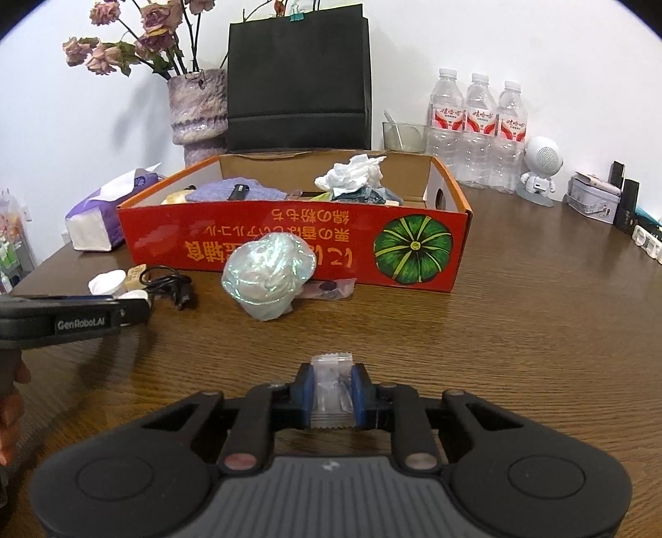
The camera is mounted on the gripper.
| the spot at (402,276) or the spot at (550,248) nearer camera | spot at (402,276) |
| measured depth of the spot at (330,329) (inches) | 8.3 |
| straight-line distance the spot at (402,276) to the spot at (330,329) (inches) | 3.0 |
| the spot at (284,130) depth from viewpoint (inches) | 18.9 |
| the spot at (552,203) z distance from camera (inches) | 18.7 |
| closer: the spot at (393,491) or the spot at (159,334) | spot at (393,491) |
